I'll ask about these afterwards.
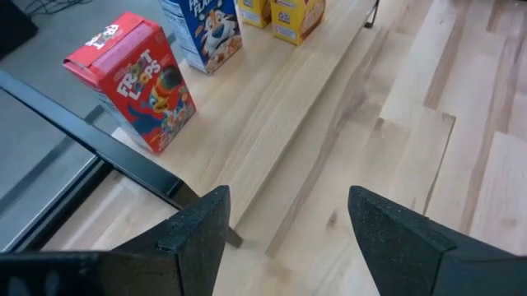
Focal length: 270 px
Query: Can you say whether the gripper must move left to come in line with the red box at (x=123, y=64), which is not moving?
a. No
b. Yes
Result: b.
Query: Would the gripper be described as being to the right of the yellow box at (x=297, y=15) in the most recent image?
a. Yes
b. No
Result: b.
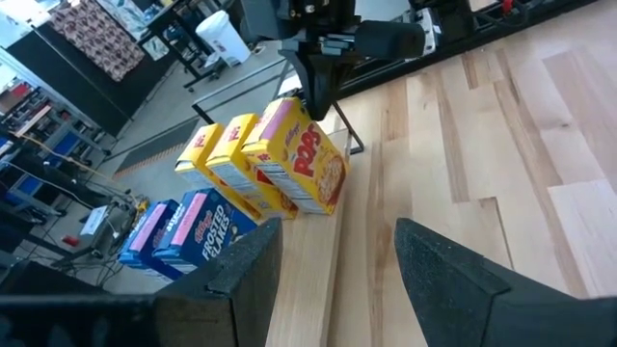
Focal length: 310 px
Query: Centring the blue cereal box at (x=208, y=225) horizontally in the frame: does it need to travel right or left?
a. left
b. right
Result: b.
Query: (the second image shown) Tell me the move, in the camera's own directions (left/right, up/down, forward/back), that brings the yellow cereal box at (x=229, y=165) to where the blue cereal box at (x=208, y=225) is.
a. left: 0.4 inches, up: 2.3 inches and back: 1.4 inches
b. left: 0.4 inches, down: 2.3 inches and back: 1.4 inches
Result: b.
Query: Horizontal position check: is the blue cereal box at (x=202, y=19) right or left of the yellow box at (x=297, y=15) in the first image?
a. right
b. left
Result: b.
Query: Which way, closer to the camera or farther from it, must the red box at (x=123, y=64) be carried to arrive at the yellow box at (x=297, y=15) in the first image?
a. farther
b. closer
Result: a.
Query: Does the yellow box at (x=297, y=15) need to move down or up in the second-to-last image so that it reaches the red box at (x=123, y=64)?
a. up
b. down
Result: b.
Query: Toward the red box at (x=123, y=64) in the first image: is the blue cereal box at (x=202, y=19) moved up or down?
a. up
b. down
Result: b.
